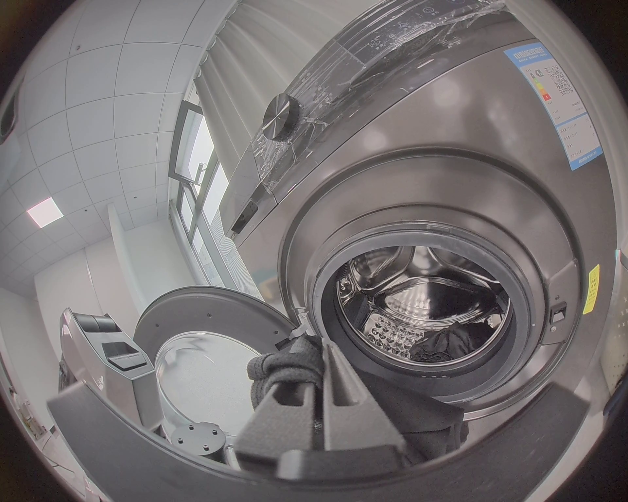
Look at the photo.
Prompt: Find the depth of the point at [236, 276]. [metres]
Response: About 2.364 metres

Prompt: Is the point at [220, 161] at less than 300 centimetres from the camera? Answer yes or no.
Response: Yes

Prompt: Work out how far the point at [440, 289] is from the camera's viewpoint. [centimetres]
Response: About 41.3 centimetres

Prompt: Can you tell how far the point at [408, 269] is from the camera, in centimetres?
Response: About 44.2 centimetres

